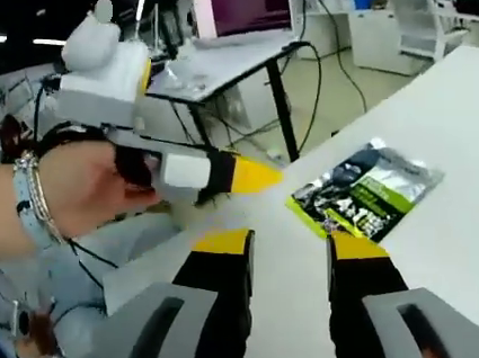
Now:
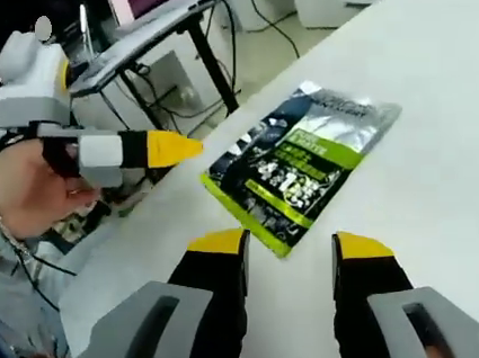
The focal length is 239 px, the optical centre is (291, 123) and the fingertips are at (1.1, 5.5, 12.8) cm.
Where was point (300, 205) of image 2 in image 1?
[368, 233]
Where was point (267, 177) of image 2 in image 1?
[344, 209]
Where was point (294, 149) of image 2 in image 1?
[365, 191]
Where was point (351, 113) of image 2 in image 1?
[408, 171]
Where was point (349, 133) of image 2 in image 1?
[406, 186]
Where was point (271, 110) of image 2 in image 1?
[347, 157]
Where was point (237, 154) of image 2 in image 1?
[318, 187]
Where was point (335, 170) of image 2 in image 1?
[393, 212]
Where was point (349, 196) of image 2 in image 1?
[401, 231]
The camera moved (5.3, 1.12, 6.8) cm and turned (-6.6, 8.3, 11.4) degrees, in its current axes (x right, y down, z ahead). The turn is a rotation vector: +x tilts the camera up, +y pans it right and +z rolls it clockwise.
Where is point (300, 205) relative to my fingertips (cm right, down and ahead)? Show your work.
Same point in image 1: (368, 233)
Lens distortion: too large to triangulate
Estimated depth ≈ 15.5 cm
Right of the camera ≈ 0.6 cm
Down from the camera ≈ 5.6 cm
Offset = (right, down, depth) - fingertips = (0.6, 5.6, 15.5) - (1.1, 5.5, 12.8) = (-0.5, 0.1, 2.7) cm
Would the fingertips close on that exact spot? no
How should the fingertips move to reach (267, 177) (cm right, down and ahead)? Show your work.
Same point in image 1: (344, 209)
Lens distortion: too large to triangulate
Estimated depth ≈ 18.3 cm
Right of the camera = (x - centre x) * depth / focal length = (267 - 291) * 18.3 / 239 = -1.8 cm
Down from the camera = (y - centre y) * depth / focal length = (177 - 123) * 18.3 / 239 = 4.1 cm
Offset = (right, down, depth) - fingertips = (-1.8, 4.1, 18.3) - (1.1, 5.5, 12.8) = (-2.9, -1.4, 5.5) cm
Would the fingertips close on that exact spot? no
